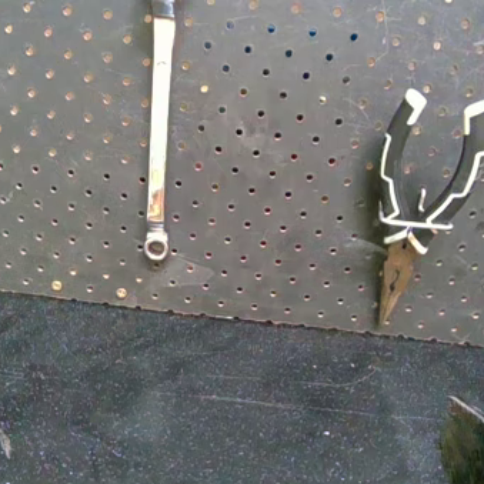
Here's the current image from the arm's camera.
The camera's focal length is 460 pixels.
> In gripper-forward terms, how far away is the wrench from the tips?
a: 241 millimetres
b: 153 millimetres
a: 241 millimetres
> does the gripper need to shift right to line up with the wrench
a: Yes
b: No
b: No
